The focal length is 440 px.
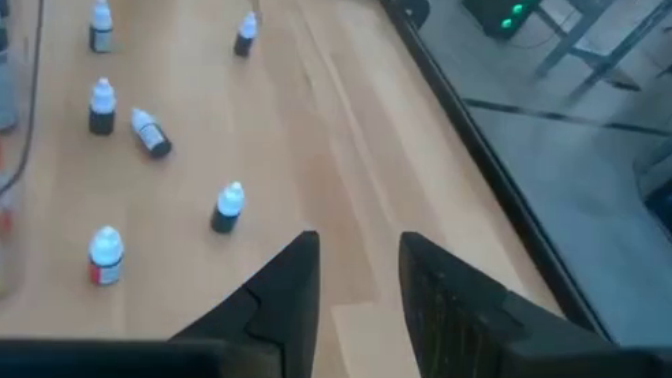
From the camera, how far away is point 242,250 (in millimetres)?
331

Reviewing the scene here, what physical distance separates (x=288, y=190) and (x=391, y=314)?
13.5 cm

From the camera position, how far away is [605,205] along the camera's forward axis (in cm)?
263.5

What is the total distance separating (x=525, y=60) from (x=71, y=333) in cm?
385.8

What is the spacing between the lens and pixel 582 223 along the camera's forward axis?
2420 millimetres

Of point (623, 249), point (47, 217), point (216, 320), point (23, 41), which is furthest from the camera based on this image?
point (623, 249)

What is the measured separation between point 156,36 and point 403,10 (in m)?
0.42

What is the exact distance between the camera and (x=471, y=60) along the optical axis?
3127 millimetres

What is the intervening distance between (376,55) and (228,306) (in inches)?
23.41

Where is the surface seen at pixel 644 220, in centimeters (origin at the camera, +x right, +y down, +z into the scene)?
(183.4, 18.7, 272.1)

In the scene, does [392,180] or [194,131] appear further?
[392,180]

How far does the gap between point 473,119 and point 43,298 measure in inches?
19.64

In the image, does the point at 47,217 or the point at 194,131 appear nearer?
the point at 47,217

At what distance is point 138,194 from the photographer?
1.063 ft

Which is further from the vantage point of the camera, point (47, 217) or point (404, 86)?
point (404, 86)

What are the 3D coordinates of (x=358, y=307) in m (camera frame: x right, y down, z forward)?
(0.017, 0.091, 0.342)

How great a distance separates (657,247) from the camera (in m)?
2.57

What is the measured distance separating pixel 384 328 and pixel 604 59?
4129 millimetres

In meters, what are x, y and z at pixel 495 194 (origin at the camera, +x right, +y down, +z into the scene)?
(0.181, 0.006, 0.517)

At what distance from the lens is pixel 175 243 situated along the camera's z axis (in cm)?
31.2

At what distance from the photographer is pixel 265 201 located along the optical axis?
0.37 m

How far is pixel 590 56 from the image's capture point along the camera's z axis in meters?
3.71

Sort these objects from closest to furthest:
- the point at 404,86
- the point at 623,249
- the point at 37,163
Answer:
the point at 37,163
the point at 404,86
the point at 623,249
